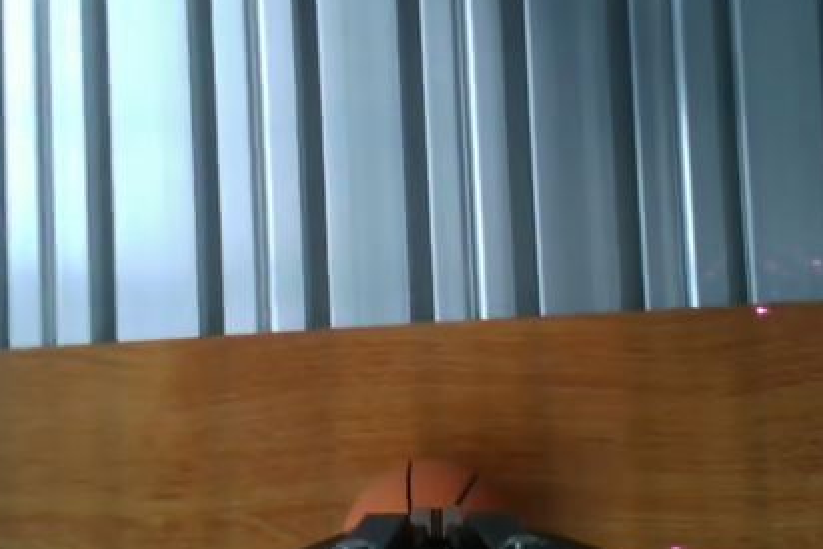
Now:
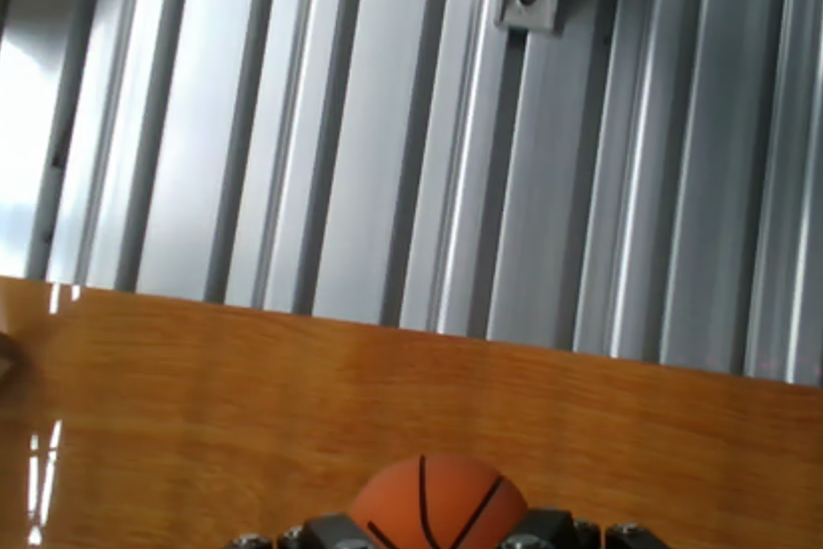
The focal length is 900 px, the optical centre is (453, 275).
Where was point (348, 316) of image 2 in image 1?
[161, 333]
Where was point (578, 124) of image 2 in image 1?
[392, 49]
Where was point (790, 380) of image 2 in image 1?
[695, 304]
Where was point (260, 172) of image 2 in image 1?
[22, 181]
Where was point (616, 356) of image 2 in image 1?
[486, 317]
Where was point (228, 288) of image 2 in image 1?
[11, 327]
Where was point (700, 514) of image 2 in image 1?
[617, 482]
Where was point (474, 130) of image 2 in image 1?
[269, 81]
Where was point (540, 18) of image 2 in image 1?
out of view
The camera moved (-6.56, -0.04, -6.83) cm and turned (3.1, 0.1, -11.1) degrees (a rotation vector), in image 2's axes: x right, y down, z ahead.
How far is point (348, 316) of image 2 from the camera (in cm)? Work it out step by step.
Same point in image 1: (161, 333)
Lens distortion: small
With the camera's turn undone = (161, 333) rotated by (-3.1, -0.1, 11.1) degrees = (148, 324)
Disparity in x = 148 - 348 = -200 px
Pixels from centre = 148 - 453 = -305 px
Depth = (focal length * move right - pixels from centre * move ahead) / disparity = (900 * (-6.56) - (-305) * (-6.83)) / (-200) = (-5904 - 2083.15) / (-200) = -7987.15 / (-200) = 39.9 cm
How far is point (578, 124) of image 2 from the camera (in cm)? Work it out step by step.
Same point in image 1: (392, 49)
Lens distortion: small
With the camera's turn undone = (392, 49) rotated by (-3.1, -0.1, 11.1) degrees = (431, 92)
Disparity in x = 431 - 578 = -147 px
Pixels from centre = 431 - 453 = -22 px
Depth = (focal length * move right - pixels from centre * move ahead) / disparity = (900 * (-6.56) - (-22) * (-6.83)) / (-147) = (-5904 - 150.26) / (-147) = -6054.26 / (-147) = 41.2 cm
